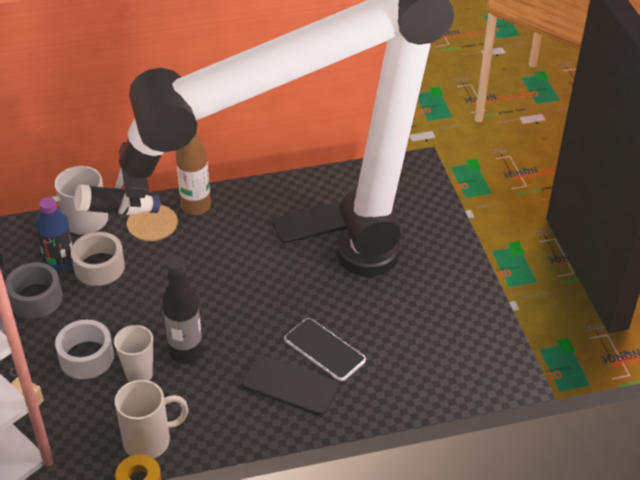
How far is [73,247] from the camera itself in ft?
7.183

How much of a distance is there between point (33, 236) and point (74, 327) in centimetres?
30.2

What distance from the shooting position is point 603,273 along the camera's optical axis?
3.242 metres

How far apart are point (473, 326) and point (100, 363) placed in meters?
0.672

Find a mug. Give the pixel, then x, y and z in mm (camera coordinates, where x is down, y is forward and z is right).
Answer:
[148,428], at (301, 1857, -274)

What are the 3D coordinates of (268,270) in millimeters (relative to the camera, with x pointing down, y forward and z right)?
(58, 2216, -98)

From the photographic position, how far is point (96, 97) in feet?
8.165

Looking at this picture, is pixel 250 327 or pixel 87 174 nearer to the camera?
pixel 250 327

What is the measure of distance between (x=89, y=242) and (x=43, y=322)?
18.6cm

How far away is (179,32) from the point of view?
2.424 m

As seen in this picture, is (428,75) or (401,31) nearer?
(401,31)

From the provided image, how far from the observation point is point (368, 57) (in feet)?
8.502

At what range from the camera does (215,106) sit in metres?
1.801

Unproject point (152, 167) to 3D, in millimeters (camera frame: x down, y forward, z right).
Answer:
(-117, 1880, -271)

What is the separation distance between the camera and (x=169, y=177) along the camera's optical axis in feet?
8.848

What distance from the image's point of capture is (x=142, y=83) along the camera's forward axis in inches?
70.72

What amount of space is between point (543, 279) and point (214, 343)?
5.202ft

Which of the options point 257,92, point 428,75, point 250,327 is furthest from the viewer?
point 428,75
